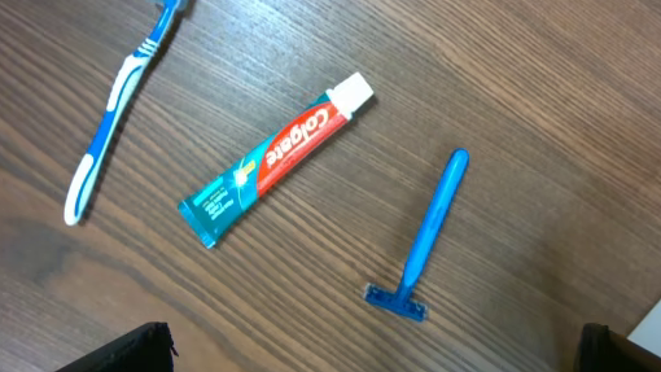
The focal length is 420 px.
Is the gripper's aim off the blue razor seen at x=397, y=302 by no more than 5 centimeters?
No
Would moving the gripper 9 centimeters in its pointing direction leave it still before the toothpaste tube seen at x=213, y=209?
Yes
In order to align with the toothpaste tube seen at x=213, y=209, should the arm translate left or right?
Left
Does the TCP fall short of the blue razor seen at x=397, y=302 after 7.2 centimeters along its heading?
Yes
